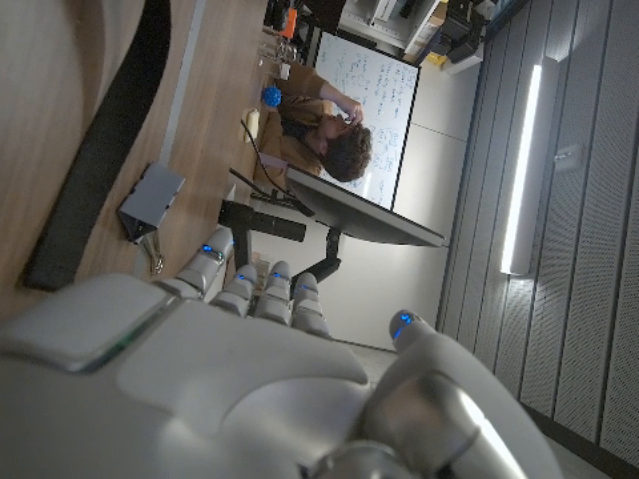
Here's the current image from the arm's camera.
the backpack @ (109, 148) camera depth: 15 centimeters
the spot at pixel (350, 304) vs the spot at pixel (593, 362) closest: The spot at pixel (593, 362)
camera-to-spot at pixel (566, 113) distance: 161 centimeters
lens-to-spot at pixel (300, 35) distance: 218 centimeters
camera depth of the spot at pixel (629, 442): 106 centimeters
